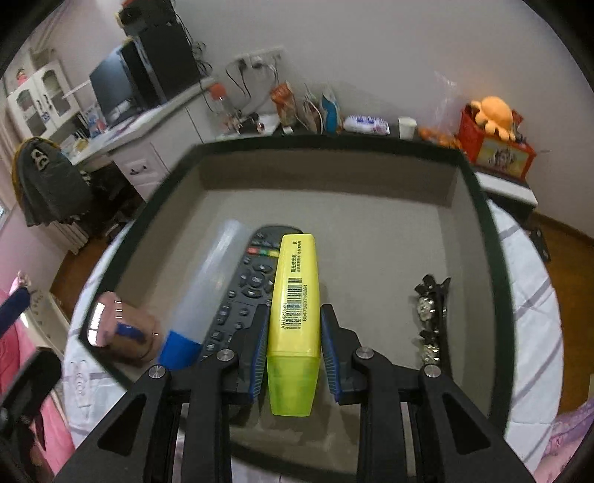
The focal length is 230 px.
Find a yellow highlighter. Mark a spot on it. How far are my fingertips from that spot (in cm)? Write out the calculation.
Where the fingertips would meet: pixel (294, 317), depth: about 12.9 cm
Yellow highlighter: pixel (293, 333), depth: about 10.3 cm
Forward = object depth - fingertip depth = 10.3 - 12.9 = -2.6 cm
Right of the fingertips: about -0.1 cm
Down from the fingertips: about 0.0 cm
Distance = sqrt(forward^2 + right^2 + down^2) = sqrt((-2.6)^2 + (-0.1)^2 + 0.0^2) = 2.6 cm
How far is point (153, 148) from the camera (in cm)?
65.3
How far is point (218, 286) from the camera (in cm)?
16.1
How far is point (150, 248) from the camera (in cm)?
18.8
